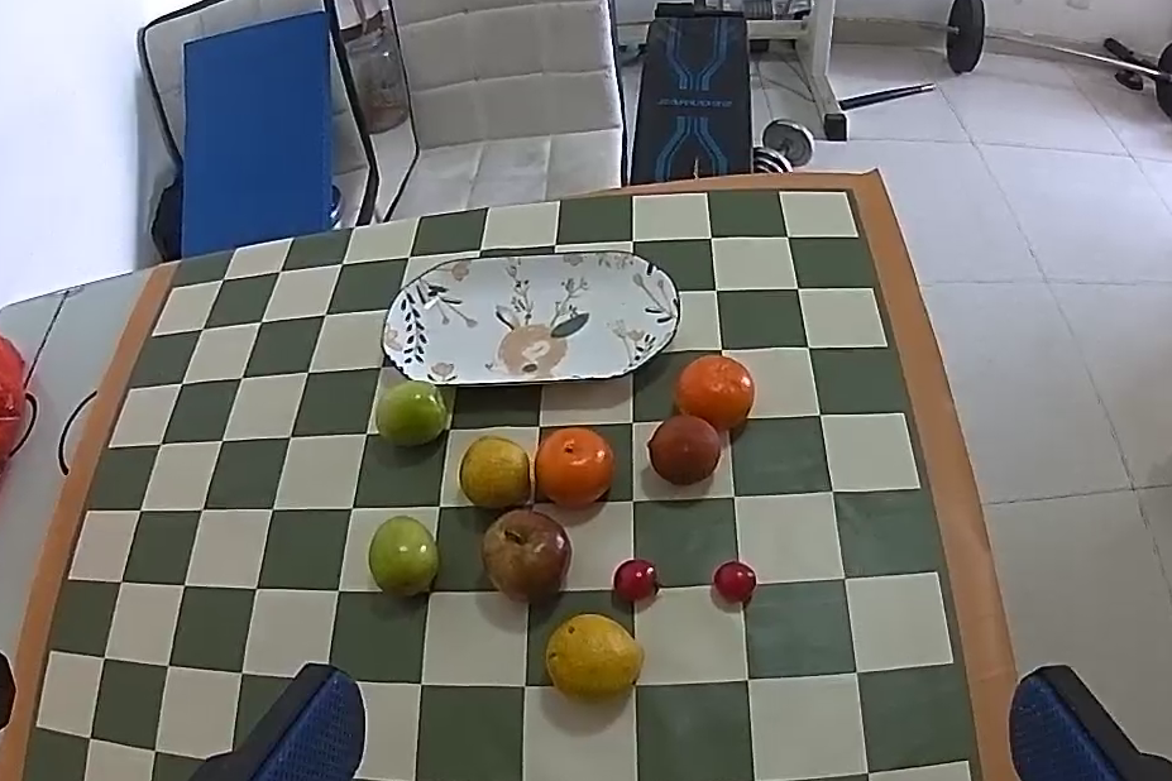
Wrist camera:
Of the two objects, the yellow fruit near (589, 659) and the oval plate near (540, 316), the one with the shorter real length is the yellow fruit.
In this shot, the vertical image direction of the oval plate near (540, 316) with respect to the yellow fruit near (589, 659) is up.
